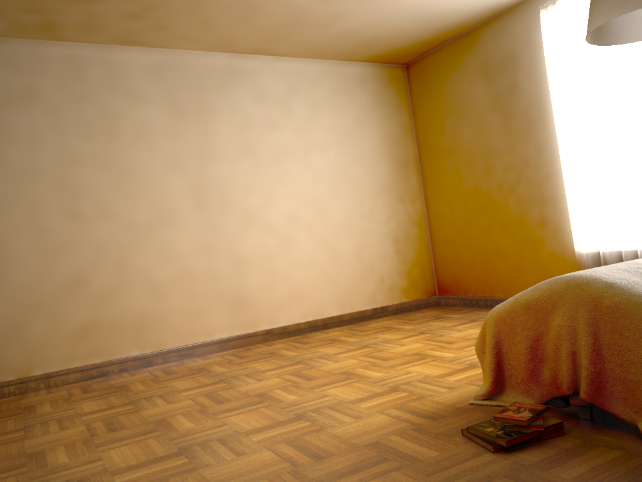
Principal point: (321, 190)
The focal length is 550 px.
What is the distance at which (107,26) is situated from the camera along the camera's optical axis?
398 centimetres

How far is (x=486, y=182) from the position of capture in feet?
16.0

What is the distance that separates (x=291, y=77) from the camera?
507 centimetres

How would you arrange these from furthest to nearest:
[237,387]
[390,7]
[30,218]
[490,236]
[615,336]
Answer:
[490,236] > [390,7] > [30,218] > [237,387] > [615,336]

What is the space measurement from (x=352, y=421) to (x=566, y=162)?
2731mm

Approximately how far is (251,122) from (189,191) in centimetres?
84

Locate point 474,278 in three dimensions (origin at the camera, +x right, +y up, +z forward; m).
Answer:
(1.41, -0.80, 5.08)

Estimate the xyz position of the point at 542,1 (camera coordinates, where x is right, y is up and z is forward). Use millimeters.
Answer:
(1710, 1465, 4284)

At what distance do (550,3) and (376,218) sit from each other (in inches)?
92.4

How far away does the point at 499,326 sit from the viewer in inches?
90.6

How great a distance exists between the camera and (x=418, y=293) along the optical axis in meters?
5.41

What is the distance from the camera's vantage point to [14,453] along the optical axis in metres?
2.40

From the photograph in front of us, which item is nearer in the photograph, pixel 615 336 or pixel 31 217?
pixel 615 336

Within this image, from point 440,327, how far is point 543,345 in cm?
214

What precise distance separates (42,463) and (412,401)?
1545 mm

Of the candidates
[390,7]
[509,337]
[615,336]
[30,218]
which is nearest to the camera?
[615,336]

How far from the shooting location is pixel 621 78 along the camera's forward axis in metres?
3.69

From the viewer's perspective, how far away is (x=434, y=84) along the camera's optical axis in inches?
212

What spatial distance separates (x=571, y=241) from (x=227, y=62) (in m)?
3.14

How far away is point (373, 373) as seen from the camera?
120 inches

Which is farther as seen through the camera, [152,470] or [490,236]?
[490,236]

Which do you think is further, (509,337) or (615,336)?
(509,337)

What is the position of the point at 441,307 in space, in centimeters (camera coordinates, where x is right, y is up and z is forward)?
(116, -112, 531)
